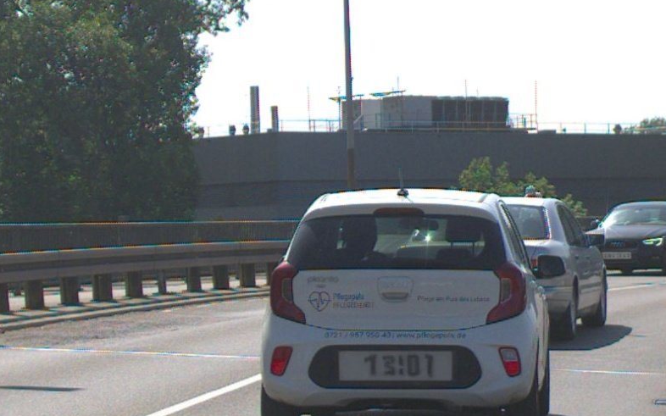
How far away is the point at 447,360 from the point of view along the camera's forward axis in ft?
52.0

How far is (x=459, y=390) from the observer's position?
1585cm

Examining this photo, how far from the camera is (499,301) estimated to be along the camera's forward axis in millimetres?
15864

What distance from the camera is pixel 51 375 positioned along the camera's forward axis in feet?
71.7

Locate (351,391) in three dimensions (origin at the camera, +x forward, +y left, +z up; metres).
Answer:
(15.87, -0.10, -1.00)

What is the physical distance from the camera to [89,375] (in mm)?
21901

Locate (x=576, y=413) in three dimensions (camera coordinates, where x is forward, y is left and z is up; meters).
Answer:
(18.89, -1.58, -1.33)

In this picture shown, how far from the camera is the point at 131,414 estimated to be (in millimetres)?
18510

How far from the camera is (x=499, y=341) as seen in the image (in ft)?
51.9

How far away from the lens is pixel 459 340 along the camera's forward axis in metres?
15.8

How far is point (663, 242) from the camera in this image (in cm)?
5487

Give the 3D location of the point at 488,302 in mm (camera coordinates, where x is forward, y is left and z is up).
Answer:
(15881, -849, -517)
